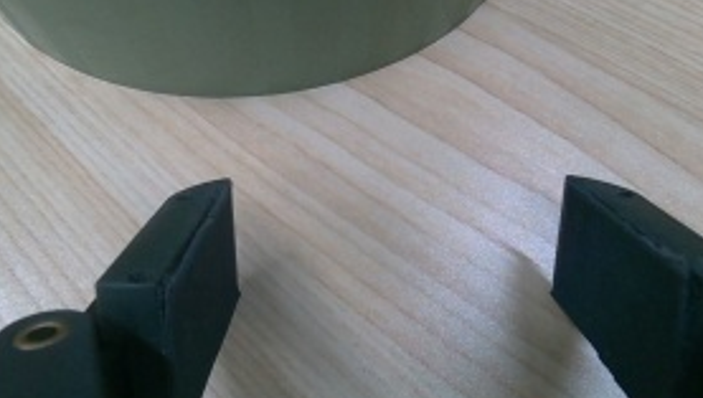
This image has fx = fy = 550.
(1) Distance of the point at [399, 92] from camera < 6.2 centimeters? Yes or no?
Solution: No.
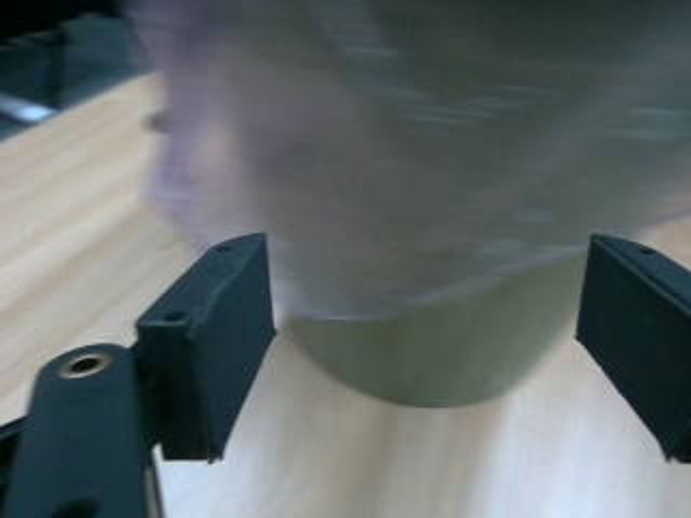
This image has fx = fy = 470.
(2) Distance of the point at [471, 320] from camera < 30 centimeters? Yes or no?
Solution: Yes.
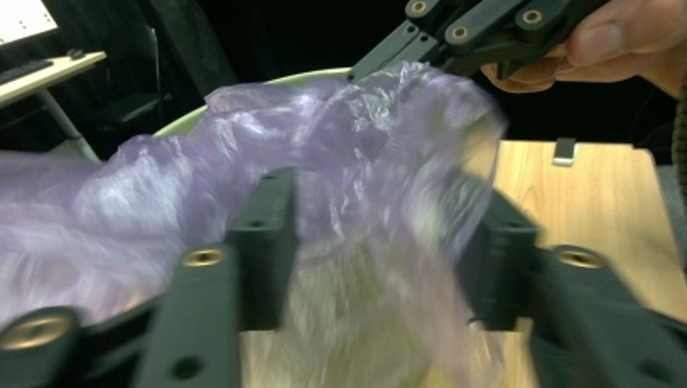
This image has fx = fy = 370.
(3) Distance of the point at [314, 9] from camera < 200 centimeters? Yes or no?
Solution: Yes.
